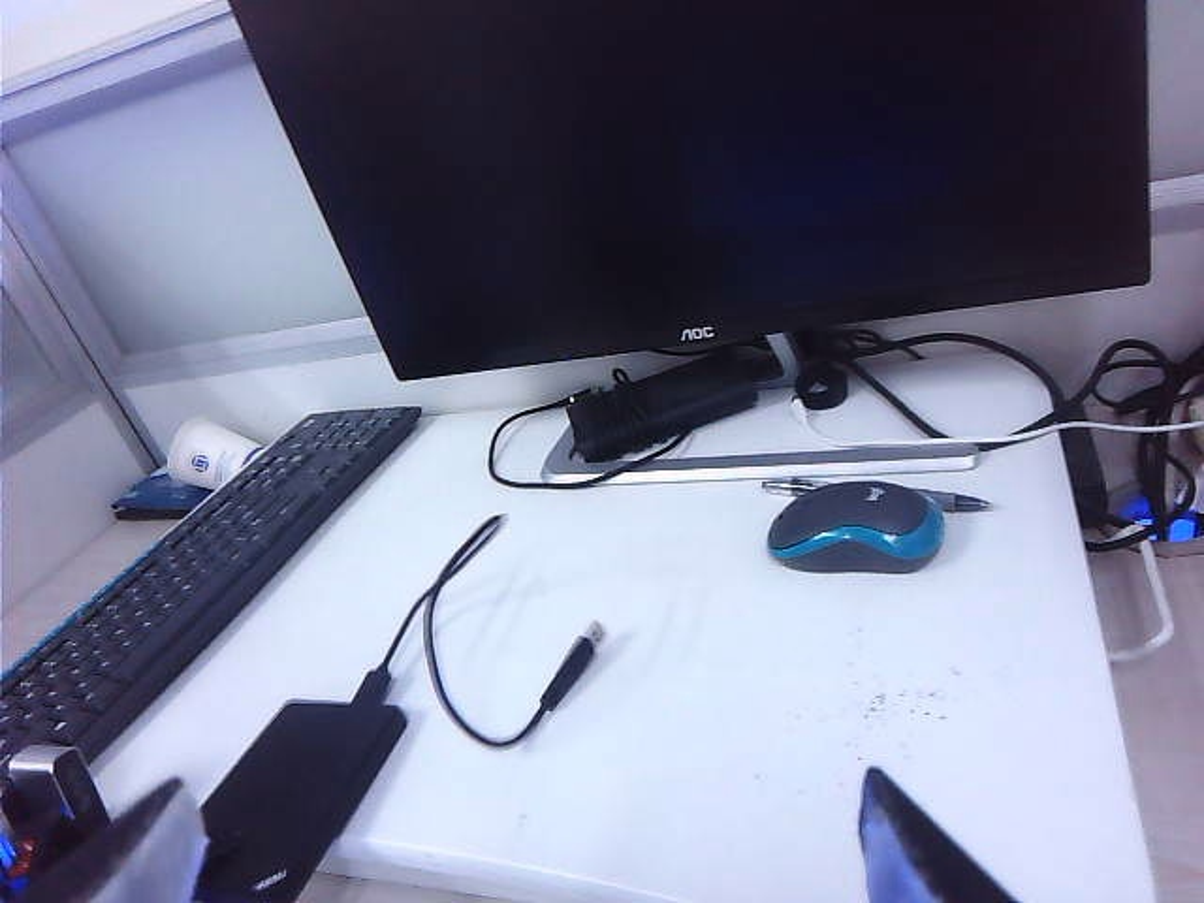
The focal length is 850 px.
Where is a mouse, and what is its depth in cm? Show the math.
Position in the image: (868, 525)
Edges: (772, 524), (943, 529)
Size in the image = √((943 - 772)² + (529 - 524)²) = 171 px
Actual size ≈ 9.6 cm
Distance = focal length × actual size / size in the image = 850 × 9.6 / 171 = 47.7 cm
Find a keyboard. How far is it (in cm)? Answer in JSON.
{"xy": [89, 678], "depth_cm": 58.9}
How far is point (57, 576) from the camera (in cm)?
90.9
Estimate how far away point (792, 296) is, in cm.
57.5
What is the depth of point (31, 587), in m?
0.890
